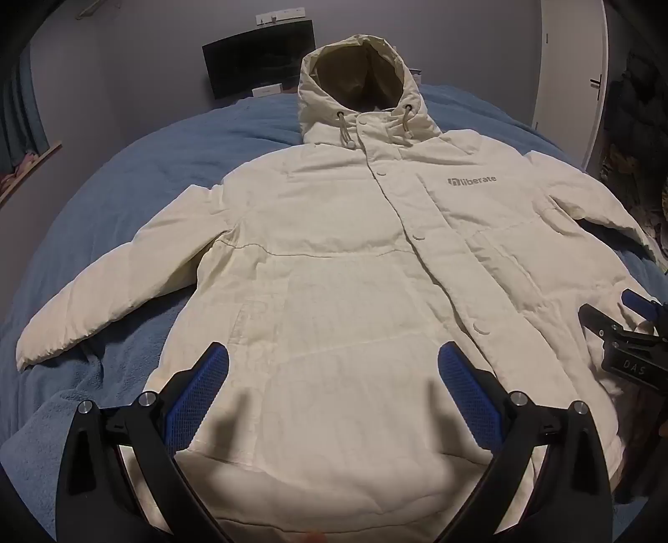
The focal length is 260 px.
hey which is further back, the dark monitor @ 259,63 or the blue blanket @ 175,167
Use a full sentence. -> Comparing the blue blanket @ 175,167 and the dark monitor @ 259,63, the more distant object is the dark monitor.
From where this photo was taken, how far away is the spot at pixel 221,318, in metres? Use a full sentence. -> The estimated depth of the spot at pixel 221,318 from the camera is 0.200 metres.
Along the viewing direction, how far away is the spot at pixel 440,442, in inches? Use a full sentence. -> In camera coordinates, the spot at pixel 440,442 has a depth of 4.3 inches.
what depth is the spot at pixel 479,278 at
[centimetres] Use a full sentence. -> The camera is separated from the spot at pixel 479,278 by 21.3 centimetres.
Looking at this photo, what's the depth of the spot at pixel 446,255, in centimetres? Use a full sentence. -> From the viewpoint of this photo, the spot at pixel 446,255 is 24.5 centimetres away.
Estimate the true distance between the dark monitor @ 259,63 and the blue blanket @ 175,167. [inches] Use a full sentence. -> From the dark monitor @ 259,63 to the blue blanket @ 175,167 it is 53.1 inches.
